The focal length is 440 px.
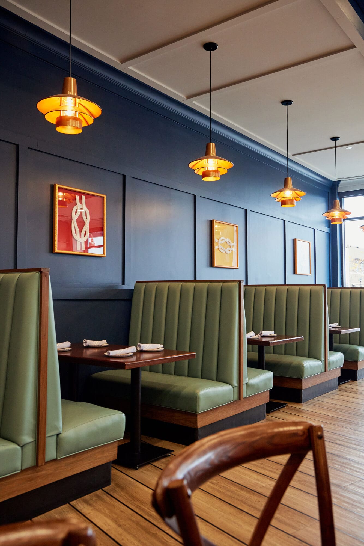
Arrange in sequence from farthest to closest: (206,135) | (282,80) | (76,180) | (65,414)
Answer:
(206,135)
(282,80)
(76,180)
(65,414)

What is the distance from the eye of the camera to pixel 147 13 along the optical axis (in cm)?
354

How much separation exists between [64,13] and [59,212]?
5.11 ft

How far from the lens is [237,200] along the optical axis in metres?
6.09

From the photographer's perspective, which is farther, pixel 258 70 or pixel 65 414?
pixel 258 70

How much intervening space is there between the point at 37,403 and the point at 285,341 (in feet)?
7.76

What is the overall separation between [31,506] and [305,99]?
16.0 feet

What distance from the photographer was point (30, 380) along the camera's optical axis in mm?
2098

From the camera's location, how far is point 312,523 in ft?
6.81

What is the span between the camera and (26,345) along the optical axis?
2105 mm

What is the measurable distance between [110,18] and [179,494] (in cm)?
389

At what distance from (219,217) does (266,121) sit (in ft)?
4.69

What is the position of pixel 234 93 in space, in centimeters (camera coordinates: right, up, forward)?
(60, 203, 502)

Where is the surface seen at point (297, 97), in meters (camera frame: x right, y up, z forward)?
(1.34, 2.03, 5.12)

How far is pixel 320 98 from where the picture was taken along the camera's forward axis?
516 centimetres

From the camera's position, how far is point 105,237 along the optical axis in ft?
13.6

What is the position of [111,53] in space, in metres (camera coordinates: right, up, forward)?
(-0.65, 2.02, 4.08)

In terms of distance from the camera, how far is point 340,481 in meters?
2.55

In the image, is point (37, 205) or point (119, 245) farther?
point (119, 245)

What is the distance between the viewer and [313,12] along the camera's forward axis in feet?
11.6

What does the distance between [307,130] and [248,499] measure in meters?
5.20

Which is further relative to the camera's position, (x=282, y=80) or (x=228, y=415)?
(x=282, y=80)

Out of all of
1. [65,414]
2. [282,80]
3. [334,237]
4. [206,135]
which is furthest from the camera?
[334,237]
